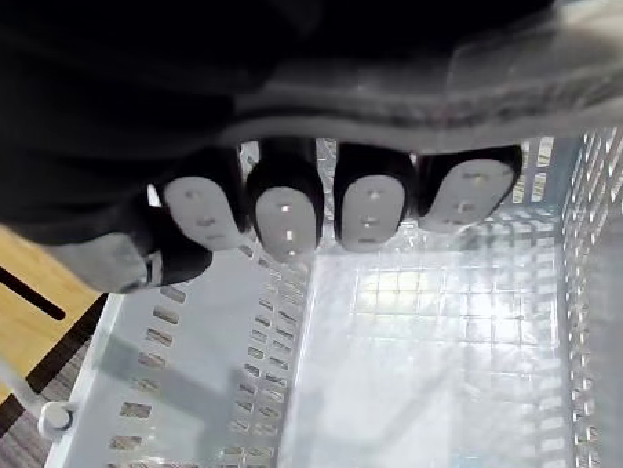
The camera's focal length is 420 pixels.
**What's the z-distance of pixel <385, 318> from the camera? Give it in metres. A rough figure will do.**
0.35 meters

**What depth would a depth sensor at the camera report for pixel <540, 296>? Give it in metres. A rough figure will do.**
0.33 meters

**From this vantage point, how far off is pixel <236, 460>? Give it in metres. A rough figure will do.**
0.28 meters

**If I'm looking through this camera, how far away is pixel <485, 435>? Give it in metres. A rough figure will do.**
0.30 meters

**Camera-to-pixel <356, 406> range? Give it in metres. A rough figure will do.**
0.33 meters

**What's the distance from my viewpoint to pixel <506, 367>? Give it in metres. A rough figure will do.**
0.31 meters

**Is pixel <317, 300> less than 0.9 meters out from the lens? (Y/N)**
Y

